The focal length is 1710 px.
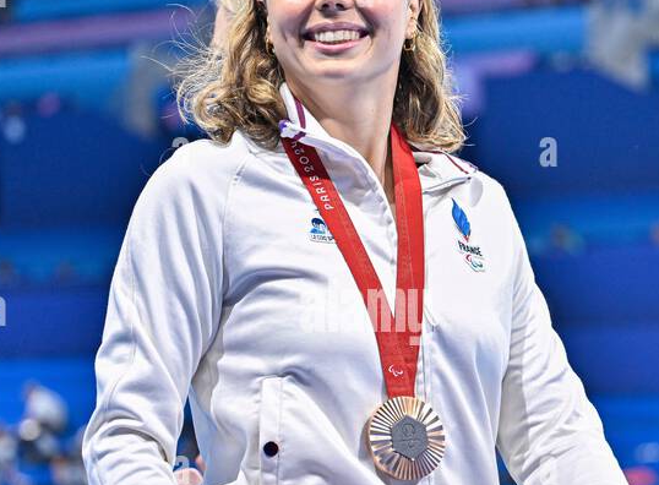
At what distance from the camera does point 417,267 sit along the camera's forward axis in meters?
1.58

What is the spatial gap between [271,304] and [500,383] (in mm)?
255

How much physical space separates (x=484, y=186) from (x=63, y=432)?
27.3 ft

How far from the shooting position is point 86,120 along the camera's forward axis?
41.9ft

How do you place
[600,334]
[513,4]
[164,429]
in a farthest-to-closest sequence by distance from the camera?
[513,4] > [600,334] > [164,429]

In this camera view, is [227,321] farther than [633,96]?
No

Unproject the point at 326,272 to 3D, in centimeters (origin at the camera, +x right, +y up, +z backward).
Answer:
(0, -3, -155)

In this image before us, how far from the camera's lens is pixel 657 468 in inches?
360

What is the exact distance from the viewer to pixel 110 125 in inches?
497

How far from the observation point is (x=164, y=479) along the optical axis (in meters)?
1.47

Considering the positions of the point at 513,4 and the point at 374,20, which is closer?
the point at 374,20

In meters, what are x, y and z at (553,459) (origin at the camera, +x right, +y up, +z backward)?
(0.22, -0.22, -1.68)

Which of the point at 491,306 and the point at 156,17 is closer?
the point at 491,306

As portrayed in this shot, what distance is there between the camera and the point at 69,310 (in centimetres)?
1081

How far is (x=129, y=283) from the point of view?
154cm

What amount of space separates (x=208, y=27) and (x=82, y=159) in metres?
10.9

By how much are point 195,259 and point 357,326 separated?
16 cm

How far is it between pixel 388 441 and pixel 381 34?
1.28 feet

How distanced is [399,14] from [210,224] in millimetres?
283

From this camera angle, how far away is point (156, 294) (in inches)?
59.6

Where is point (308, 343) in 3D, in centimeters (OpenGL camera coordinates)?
(-2, -9, -152)

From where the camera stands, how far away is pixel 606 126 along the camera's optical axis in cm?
1152

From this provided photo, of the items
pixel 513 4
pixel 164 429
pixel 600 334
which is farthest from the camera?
pixel 513 4
